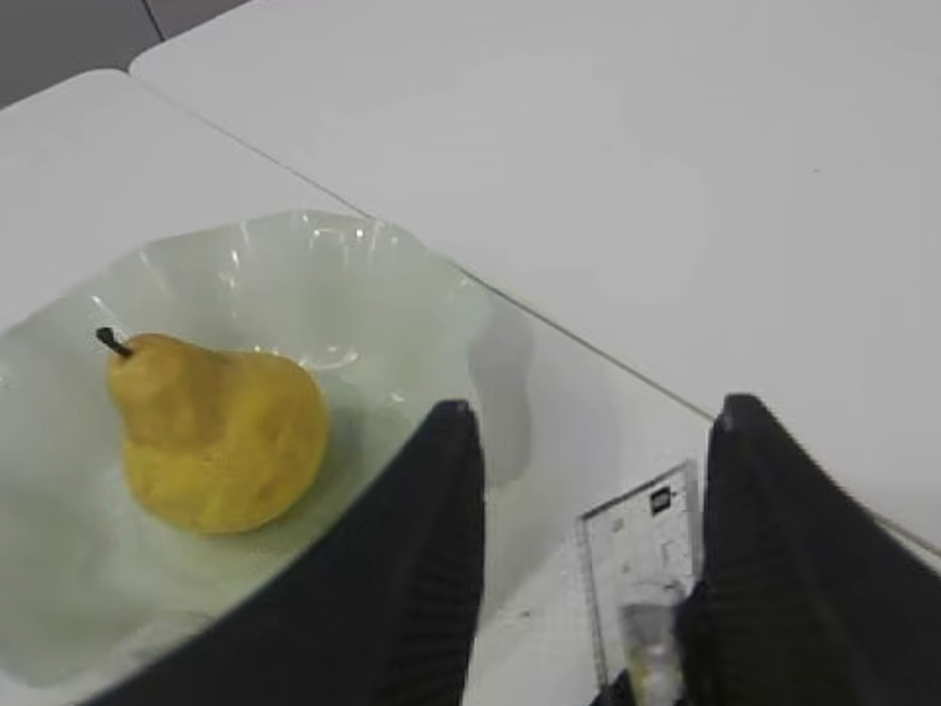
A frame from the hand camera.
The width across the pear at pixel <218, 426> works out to 7.3 centimeters.
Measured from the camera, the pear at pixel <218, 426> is 35.6 centimeters away.
